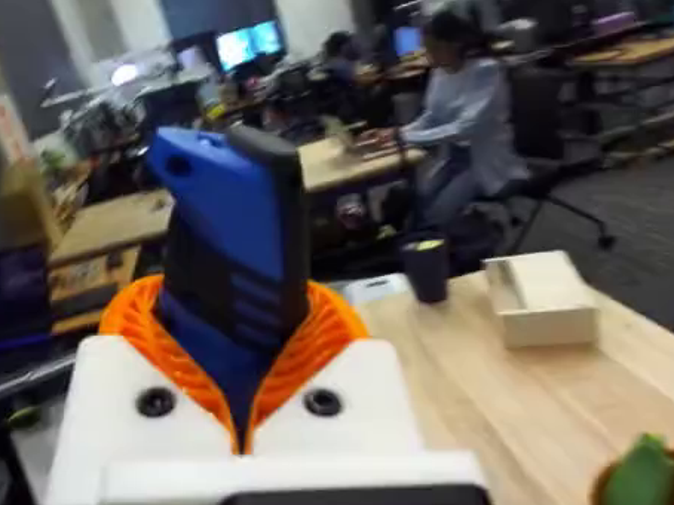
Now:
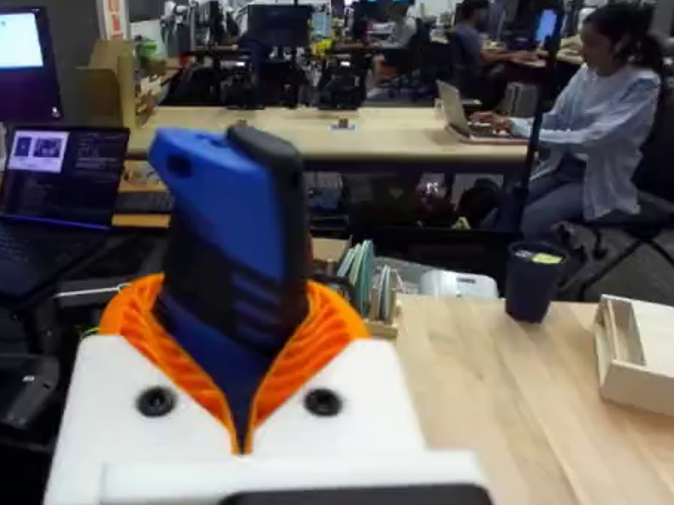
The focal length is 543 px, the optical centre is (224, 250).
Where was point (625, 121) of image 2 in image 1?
[486, 104]
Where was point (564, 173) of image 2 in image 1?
[457, 161]
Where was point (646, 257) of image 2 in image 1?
[552, 212]
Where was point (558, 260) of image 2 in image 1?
[439, 243]
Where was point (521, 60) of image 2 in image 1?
[394, 75]
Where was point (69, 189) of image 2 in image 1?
[4, 312]
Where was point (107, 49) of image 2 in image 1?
[15, 173]
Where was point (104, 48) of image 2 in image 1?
[11, 173]
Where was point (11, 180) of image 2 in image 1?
out of view
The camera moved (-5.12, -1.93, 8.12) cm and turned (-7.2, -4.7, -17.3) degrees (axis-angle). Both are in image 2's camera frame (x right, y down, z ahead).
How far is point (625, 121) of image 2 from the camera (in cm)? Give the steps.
Match in image 1: (486, 104)
Lens distortion: small
Corrected for the turn = (486, 104) rotated by (7.2, 4.7, 17.3) degrees = (599, 120)
Shift in x = 599 - 625 = -26 px
Pixels from centre = 599 - 224 = 375 px
Depth = (focal length · move right - pixels from centre · move ahead) / shift = (543 · (-5.12) - 375 · 8.12) / (-26) = (-2780.16 - 3045) / (-26) = -5825.16 / (-26) = 224.0 cm
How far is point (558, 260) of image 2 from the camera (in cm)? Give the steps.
Match in image 1: (439, 243)
Lens distortion: small
Corrected for the turn = (439, 243) rotated by (7.2, 4.7, 17.3) degrees = (495, 248)
Shift in x = 495 - 558 = -63 px
Pixels from centre = 495 - 224 = 271 px
Depth = (focal length · move right - pixels from centre · move ahead) / shift = (543 · (-5.12) - 271 · 8.12) / (-63) = (-2780.16 - 2200.52) / (-63) = -4980.68 / (-63) = 79.1 cm
